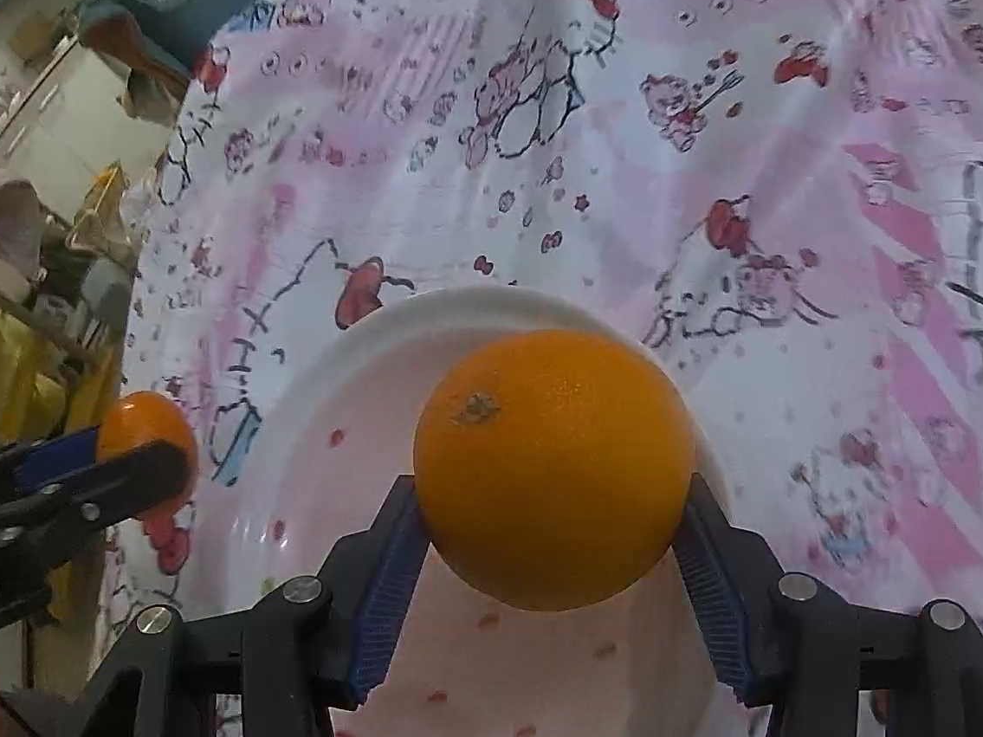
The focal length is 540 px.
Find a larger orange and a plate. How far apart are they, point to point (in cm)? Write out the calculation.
Larger orange: pixel (553, 448), depth ≈ 9.3 cm
Plate: pixel (510, 733), depth ≈ 14.2 cm
Gap across the image ≈ 10.9 cm
Depth gap = 14.2 - 9.3 = 4.9 cm
Total distance = sqrt(gap across the image^2 + depth gap^2) = sqrt(10.9^2 + 4.9^2) = 12.0 cm
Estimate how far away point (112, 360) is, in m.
1.045
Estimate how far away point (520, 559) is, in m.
0.095
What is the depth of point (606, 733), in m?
0.127
